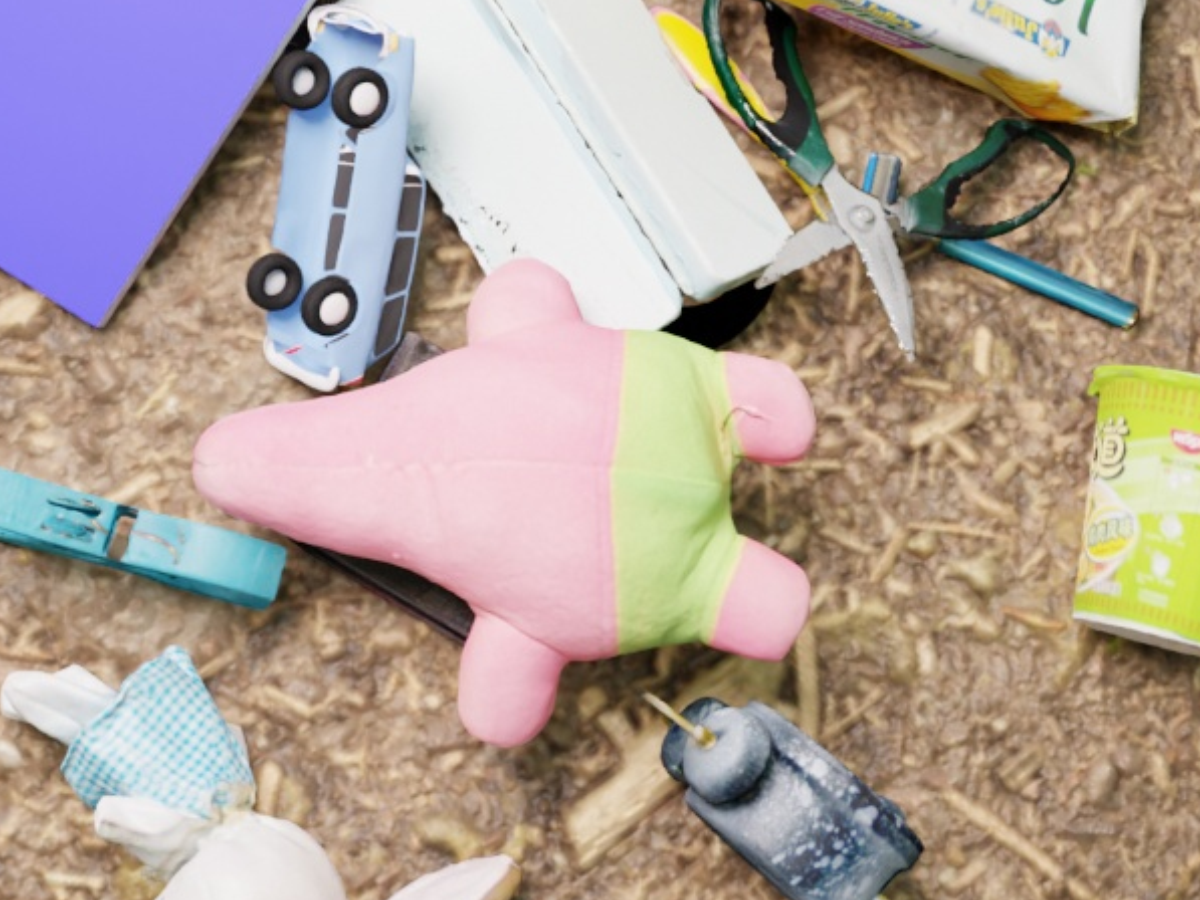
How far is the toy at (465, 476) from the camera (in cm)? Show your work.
Edges: (194, 449), (811, 449)
Real size: about 23.7 cm
Size in the image = 811 - 194 = 617 px
Focal length: about 1840 px
Distance = focal length * real size / size in the image = 1840 * 23.7 / 617 = 70.7 cm
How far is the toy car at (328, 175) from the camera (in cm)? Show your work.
Edges: (366, 18), (315, 391)
Real size: about 15.3 cm
Size in the image = sqrt((366 - 315)^2 + (391 - 18)^2) = 376 px
Distance = focal length * real size / size in the image = 1840 * 15.3 / 376 = 74.9 cm
